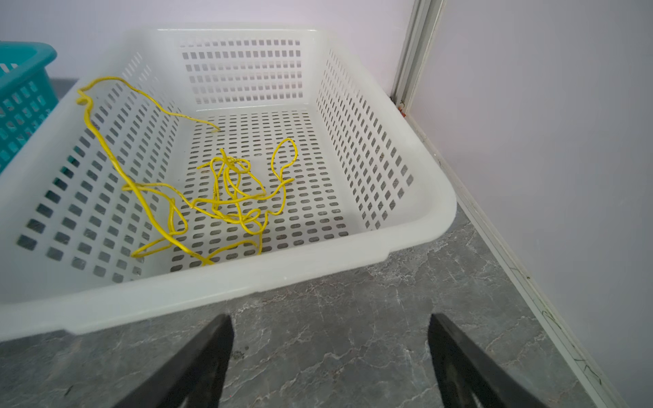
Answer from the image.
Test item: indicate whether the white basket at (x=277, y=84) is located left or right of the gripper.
left
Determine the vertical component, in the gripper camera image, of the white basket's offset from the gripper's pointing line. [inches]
up by 2.9 inches
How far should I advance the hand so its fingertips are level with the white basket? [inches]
13.2 inches
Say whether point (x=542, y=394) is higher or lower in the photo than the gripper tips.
lower
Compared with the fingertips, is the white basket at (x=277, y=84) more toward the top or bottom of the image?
top
